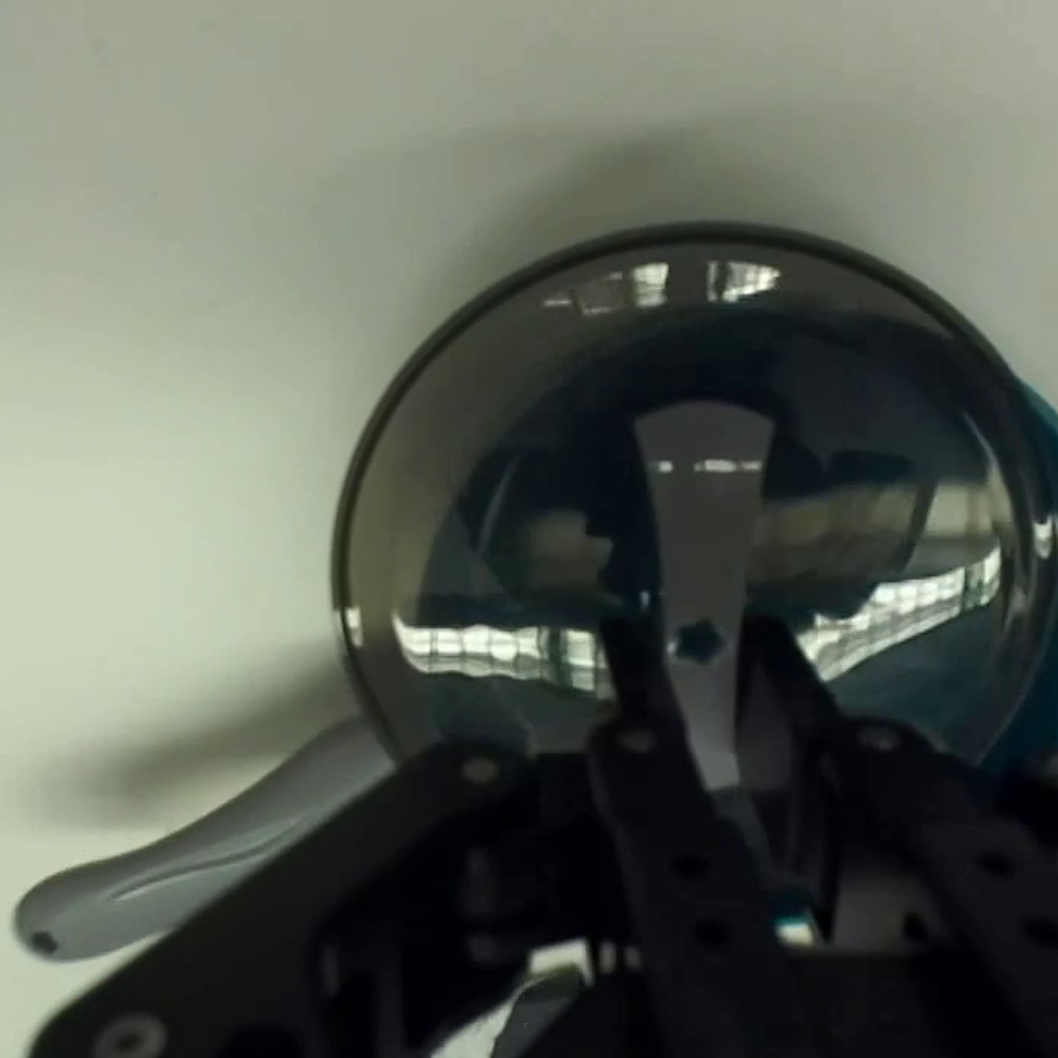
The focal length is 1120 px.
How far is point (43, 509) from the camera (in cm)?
22.4
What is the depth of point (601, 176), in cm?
19.0
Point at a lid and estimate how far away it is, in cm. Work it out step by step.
Location: (702, 433)
Opposite edges: (348, 486), (1051, 493)
Span in pixels = sqrt((1051 - 348)^2 + (493 - 486)^2) = 703 px
Real span: about 10.9 cm
Depth = focal length * real span / span in pixels = 1120 * 10.9 / 703 = 17.4 cm
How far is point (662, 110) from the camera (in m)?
0.19
